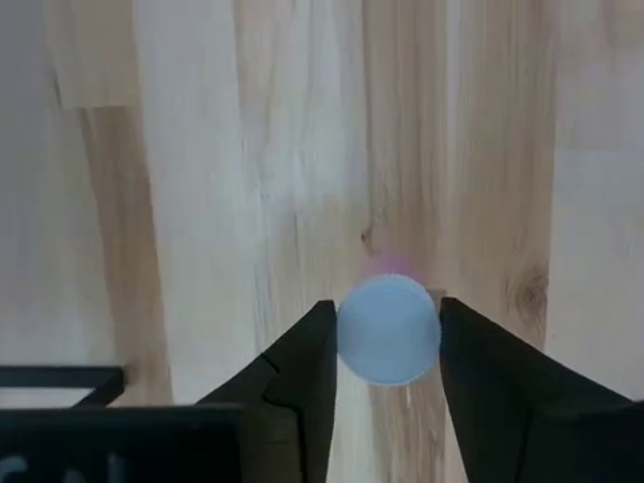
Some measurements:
Query: Which is closer to where the photo was taken from, the point at (604,434) or the point at (200,43)?
Result: the point at (604,434)
Query: Which is closer to where the photo was taken from, the point at (604,358) or the point at (8,232)?
Result: the point at (604,358)
Query: For this image, determine the depth of the point at (315,231).
Result: 192 millimeters
Query: Depth estimate for the point at (468,192), please.
Result: 180 millimeters
Query: Depth to the point at (290,197), please.
Result: 191 millimeters
Query: dist the point at (290,197) to the point at (468,192)?
Result: 76 millimeters
